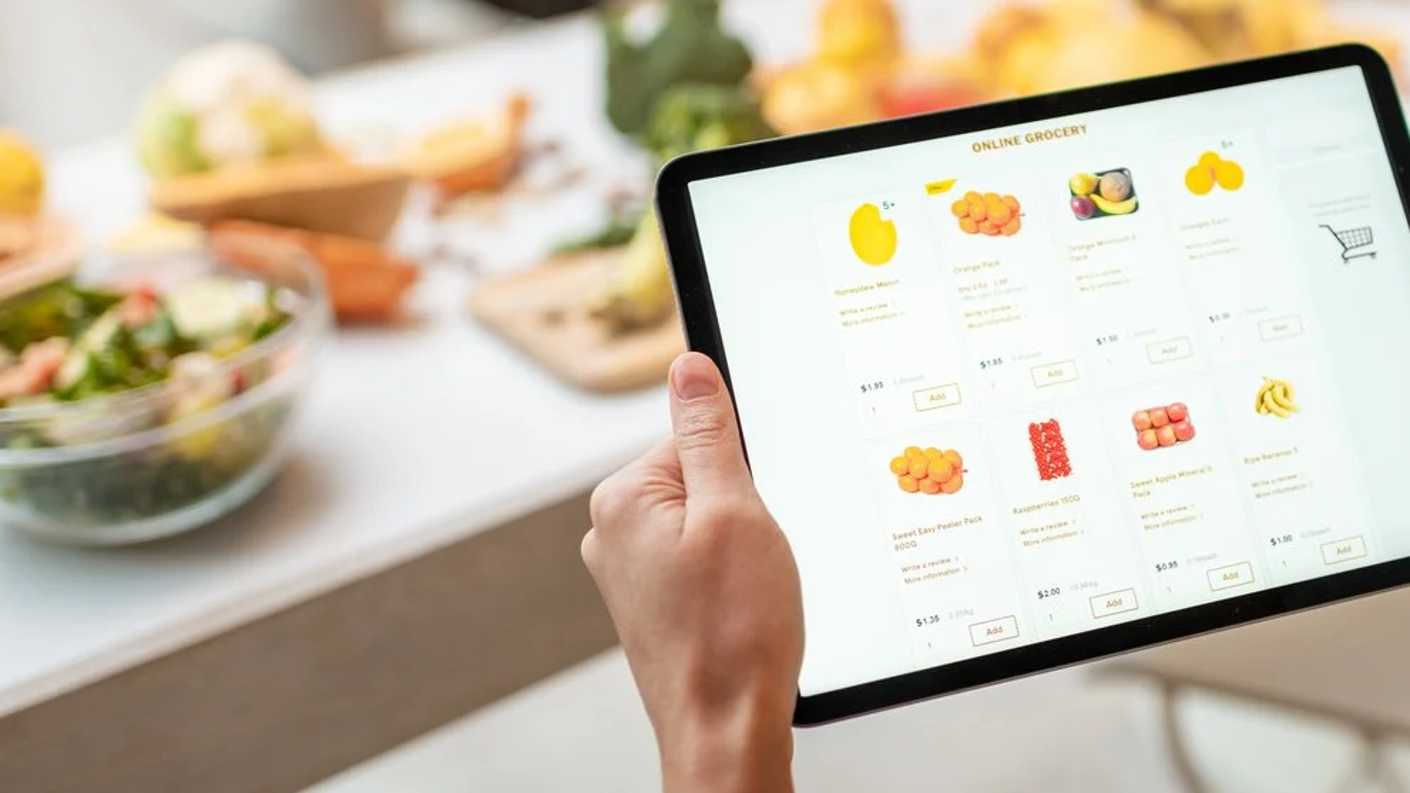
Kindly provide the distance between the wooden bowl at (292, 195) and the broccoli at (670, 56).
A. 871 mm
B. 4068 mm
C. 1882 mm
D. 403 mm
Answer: D
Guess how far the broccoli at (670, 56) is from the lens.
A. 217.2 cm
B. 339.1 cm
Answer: A
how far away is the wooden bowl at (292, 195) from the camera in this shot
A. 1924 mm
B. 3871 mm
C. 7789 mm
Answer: A
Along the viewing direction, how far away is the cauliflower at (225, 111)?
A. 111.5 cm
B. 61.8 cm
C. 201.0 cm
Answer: C
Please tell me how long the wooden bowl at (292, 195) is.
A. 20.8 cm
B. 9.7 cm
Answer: A
